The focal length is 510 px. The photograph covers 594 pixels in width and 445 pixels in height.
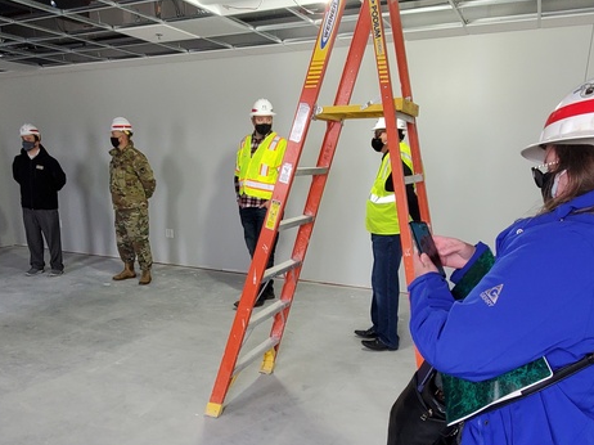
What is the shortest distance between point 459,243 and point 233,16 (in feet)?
12.4

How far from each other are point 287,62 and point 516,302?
16.6 feet

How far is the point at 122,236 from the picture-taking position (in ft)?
18.4

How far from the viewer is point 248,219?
4.73 m

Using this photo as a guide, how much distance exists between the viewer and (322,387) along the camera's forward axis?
9.99ft

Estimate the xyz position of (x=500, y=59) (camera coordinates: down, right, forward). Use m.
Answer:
(-1.34, 1.74, 4.87)

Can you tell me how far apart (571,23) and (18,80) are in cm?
656

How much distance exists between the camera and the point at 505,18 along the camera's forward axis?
4558 mm

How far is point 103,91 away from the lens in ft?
21.7

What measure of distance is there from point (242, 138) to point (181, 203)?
1.13m

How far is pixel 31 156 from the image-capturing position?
18.9 ft

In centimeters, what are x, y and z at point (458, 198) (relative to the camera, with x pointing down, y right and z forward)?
(-16, 150, 504)

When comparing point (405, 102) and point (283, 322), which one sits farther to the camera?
point (283, 322)

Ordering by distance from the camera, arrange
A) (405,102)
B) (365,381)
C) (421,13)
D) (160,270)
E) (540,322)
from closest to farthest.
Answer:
(540,322) → (405,102) → (365,381) → (421,13) → (160,270)

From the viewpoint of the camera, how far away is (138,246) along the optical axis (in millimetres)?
5520

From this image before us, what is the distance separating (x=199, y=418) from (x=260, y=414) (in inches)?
13.1

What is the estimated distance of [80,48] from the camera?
5.74 meters

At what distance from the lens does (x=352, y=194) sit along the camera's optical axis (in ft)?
17.7

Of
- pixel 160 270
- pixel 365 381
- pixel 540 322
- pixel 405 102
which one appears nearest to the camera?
pixel 540 322

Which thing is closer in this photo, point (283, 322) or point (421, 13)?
point (283, 322)

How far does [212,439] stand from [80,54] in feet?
16.7

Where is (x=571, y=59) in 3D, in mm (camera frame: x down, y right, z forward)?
(-1275, 2253, 4694)

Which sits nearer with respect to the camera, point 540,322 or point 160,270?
point 540,322
